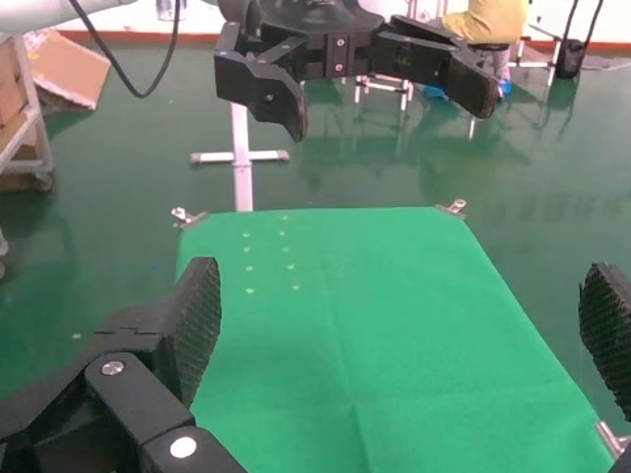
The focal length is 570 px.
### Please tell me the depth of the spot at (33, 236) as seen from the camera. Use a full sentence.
Looking through the camera, the spot at (33, 236) is about 235.7 cm away.

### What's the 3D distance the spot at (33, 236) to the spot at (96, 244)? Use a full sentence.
The segment joining the spot at (33, 236) and the spot at (96, 244) has a length of 27.1 cm.

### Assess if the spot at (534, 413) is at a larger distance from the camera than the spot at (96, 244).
no

